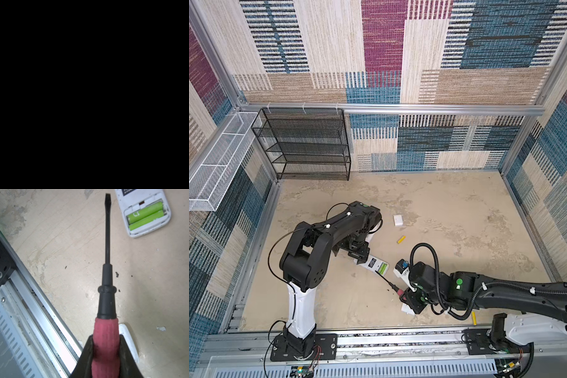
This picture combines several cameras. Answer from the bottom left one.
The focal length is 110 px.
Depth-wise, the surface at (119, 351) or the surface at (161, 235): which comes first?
surface at (119, 351)
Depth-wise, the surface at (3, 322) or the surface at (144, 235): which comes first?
surface at (144, 235)
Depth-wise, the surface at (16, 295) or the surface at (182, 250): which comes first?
surface at (182, 250)
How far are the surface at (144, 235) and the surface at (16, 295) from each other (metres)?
0.267
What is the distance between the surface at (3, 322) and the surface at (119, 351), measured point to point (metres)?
0.270
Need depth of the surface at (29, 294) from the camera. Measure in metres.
0.227
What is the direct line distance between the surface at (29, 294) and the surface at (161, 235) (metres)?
0.250
